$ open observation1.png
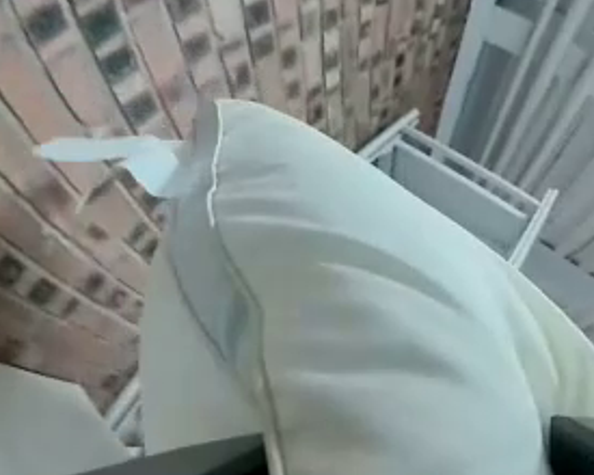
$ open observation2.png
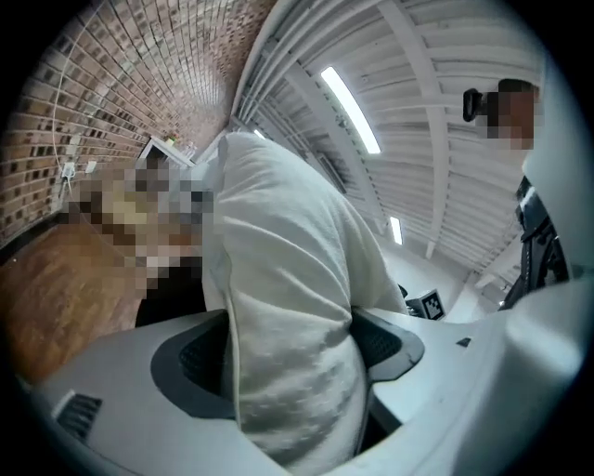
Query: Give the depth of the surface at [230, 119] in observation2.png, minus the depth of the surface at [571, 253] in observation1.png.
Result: 134.7 cm.
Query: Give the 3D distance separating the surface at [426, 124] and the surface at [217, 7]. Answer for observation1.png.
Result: 112.2 cm.
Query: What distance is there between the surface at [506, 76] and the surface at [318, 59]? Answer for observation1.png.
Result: 147.0 cm.
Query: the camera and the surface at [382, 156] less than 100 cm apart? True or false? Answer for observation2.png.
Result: False.
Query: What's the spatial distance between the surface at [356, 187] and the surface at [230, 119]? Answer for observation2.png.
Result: 425.7 cm.
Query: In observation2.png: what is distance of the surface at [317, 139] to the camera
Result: 301.3 cm.
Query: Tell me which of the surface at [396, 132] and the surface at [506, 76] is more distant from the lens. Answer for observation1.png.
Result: The surface at [506, 76].
